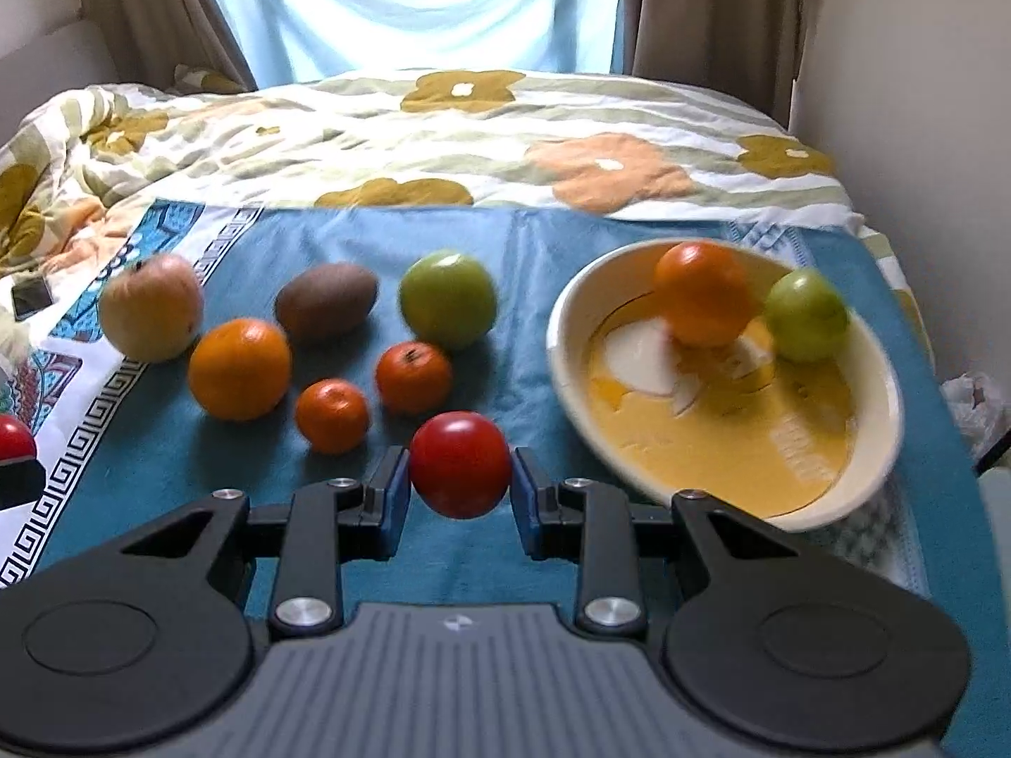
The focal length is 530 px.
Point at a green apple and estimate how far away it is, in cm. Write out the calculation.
Location: (447, 294)
Opposite edges: (421, 259), (476, 340)
Apparent span = √((476 - 421)² + (340 - 259)²) = 98 px
Physical span ≈ 5.4 cm
Depth = focal length × physical span / apparent span = 530 × 5.4 / 98 = 29.2 cm
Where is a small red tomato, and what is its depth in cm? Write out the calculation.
Location: (458, 454)
Opposite edges: (460, 411), (460, 518)
Apparent span = 518 - 411 = 107 px
Physical span ≈ 2.7 cm
Depth = focal length × physical span / apparent span = 530 × 2.7 / 107 = 13.4 cm
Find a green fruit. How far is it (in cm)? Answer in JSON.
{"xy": [807, 313], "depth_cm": 24.4}
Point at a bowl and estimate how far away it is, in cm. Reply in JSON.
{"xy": [618, 275], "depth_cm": 30.6}
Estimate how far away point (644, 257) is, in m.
0.31
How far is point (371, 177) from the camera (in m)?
0.89
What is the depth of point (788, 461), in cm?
22.4
